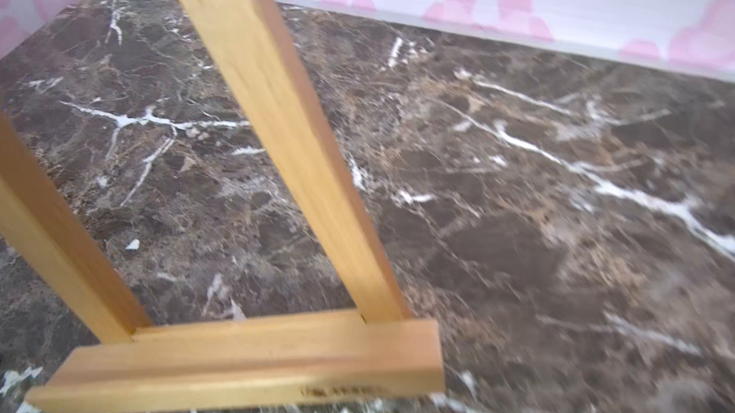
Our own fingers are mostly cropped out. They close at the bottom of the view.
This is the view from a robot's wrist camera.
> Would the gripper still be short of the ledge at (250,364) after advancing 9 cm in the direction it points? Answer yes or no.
no
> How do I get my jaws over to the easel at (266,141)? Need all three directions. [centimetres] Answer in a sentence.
Shift 4.0 cm to the left, 6.7 cm up and 3.4 cm forward.
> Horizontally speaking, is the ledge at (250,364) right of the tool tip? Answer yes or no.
no
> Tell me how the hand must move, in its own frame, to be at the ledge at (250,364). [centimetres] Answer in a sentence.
Go 6.6 cm to the left, 2.6 cm down and 3.8 cm forward.
